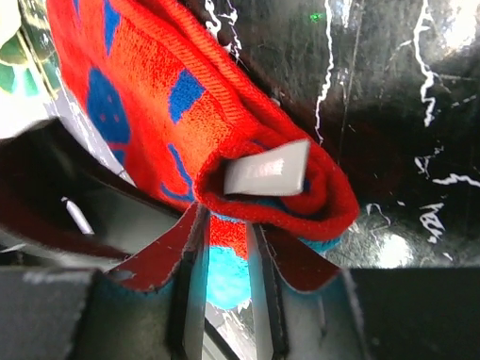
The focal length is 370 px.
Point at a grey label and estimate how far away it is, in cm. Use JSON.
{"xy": [275, 171], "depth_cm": 10.8}
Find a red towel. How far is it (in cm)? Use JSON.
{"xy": [176, 112], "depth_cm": 15.2}
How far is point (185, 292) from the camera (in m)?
0.089
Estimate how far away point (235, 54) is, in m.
0.132
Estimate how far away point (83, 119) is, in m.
0.407
